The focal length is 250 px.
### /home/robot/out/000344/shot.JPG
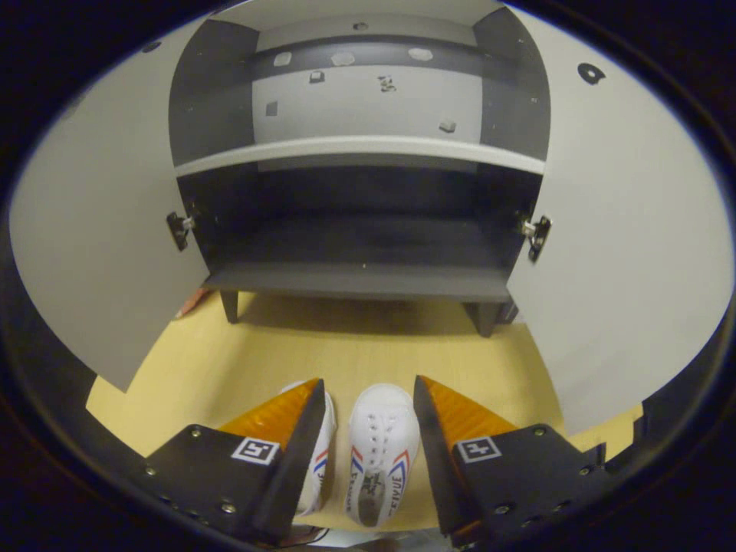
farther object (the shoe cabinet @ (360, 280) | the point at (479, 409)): The shoe cabinet @ (360, 280)
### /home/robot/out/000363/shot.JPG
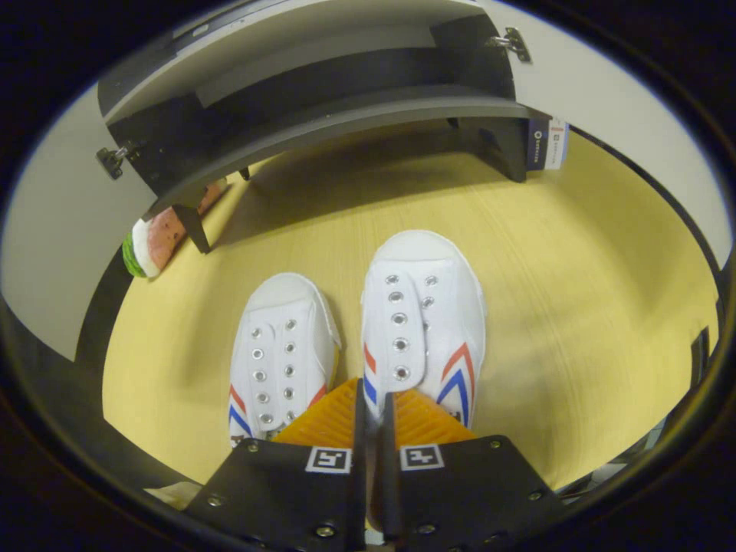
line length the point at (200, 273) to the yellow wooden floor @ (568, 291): 465 mm
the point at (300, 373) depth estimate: 148 mm
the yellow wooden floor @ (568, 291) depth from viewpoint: 169 mm
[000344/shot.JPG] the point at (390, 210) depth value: 587 mm
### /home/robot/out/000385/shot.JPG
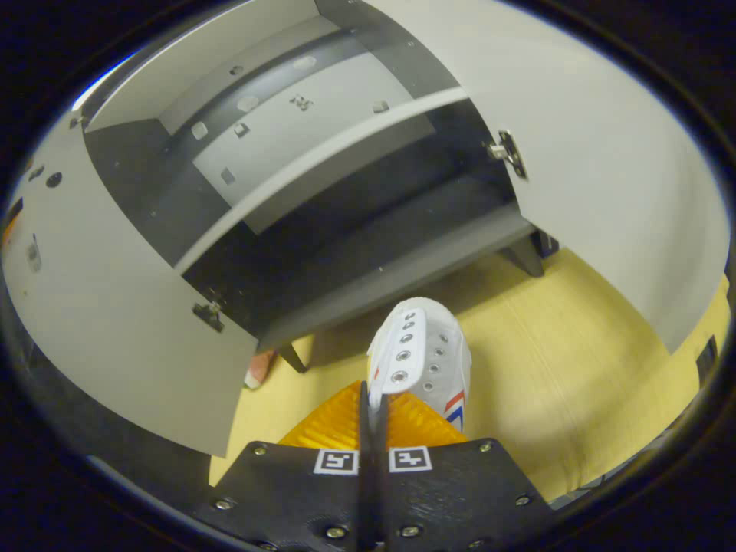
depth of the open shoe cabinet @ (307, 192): 568 mm
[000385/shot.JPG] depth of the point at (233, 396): 286 mm
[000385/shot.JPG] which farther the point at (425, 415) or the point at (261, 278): The point at (261, 278)
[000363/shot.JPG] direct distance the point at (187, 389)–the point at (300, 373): 192 mm
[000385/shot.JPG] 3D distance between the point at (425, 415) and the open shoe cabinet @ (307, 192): 590 mm
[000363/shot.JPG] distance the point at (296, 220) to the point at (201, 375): 258 mm
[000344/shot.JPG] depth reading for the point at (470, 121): 386 mm
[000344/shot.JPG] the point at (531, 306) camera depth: 269 mm
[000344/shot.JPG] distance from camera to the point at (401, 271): 368 mm
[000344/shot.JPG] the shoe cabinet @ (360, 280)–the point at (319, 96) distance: 438 mm
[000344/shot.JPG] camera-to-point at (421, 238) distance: 460 mm
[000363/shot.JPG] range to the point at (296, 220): 327 mm
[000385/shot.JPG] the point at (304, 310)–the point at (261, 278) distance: 194 mm
